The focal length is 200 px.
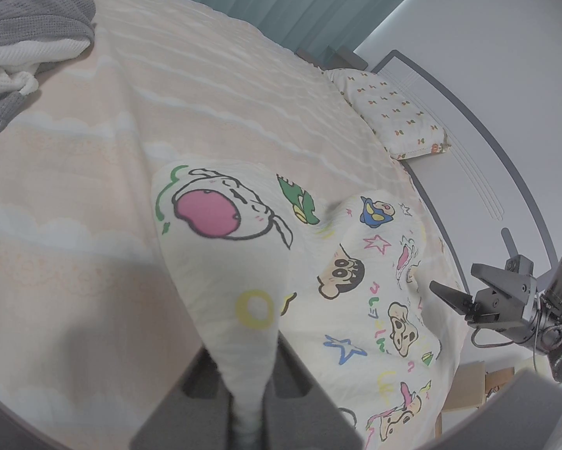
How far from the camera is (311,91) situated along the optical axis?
511mm

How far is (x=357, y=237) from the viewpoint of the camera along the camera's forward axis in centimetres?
16.1

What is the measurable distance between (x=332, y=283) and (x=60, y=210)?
155 millimetres

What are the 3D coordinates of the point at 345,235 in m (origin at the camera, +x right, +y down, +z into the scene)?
(0.049, 0.008, 0.154)

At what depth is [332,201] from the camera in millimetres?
236

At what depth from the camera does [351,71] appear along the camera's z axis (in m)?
0.941

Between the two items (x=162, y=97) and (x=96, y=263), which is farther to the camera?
(x=162, y=97)

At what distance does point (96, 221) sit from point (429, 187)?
3.864ft

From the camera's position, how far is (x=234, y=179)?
0.313ft

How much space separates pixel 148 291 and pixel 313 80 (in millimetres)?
830

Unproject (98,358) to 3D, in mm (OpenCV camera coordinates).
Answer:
(-72, 58, 53)

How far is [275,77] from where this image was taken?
0.376 meters

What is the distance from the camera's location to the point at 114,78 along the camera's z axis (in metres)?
0.105

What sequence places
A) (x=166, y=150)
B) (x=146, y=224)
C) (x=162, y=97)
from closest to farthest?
(x=146, y=224) < (x=166, y=150) < (x=162, y=97)

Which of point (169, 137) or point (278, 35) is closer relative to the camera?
point (169, 137)

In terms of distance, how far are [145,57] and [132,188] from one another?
0.659ft

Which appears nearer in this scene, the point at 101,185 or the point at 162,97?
the point at 101,185

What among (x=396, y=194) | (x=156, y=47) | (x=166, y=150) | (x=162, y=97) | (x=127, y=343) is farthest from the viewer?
(x=396, y=194)

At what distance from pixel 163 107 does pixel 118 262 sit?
0.133 m

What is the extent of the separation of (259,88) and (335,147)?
6.51 inches

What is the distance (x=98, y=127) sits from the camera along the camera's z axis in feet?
0.288

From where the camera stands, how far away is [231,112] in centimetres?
19.1

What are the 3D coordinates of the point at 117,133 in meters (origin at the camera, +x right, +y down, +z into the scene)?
(-0.101, -0.058, 0.094)
